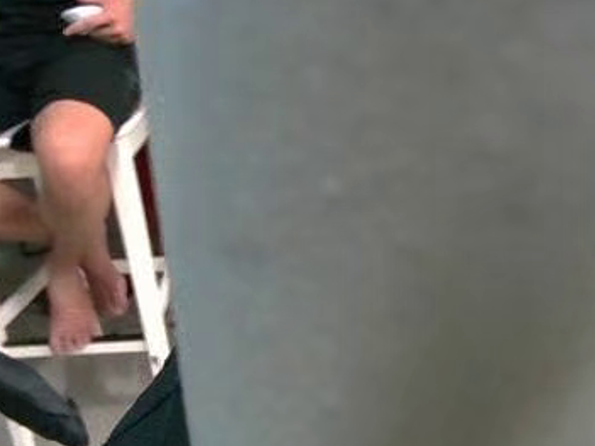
Query: How far back from the lens is pixel (455, 324)? Use cm. Roughly is fine. Tell me briefly.
Result: About 5 cm from the camera.
Query: Distance of the grasped leg at (497, 226) from the lens? Use cm. Roughly is fine. Tell me briefly.
Result: Roughly 5 cm.
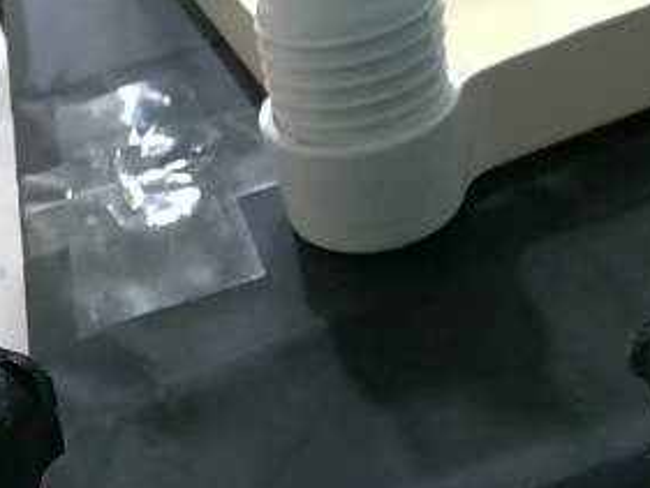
Query: How far back from the lens is the round socket at (368, 188)? Use cm. Roughly is fine. Tell me briefly.
Result: About 24 cm from the camera.
Query: Distance of pixel (172, 308) from the lens? Use cm. Roughly is fine. Tell me briefly.
Result: Roughly 25 cm.
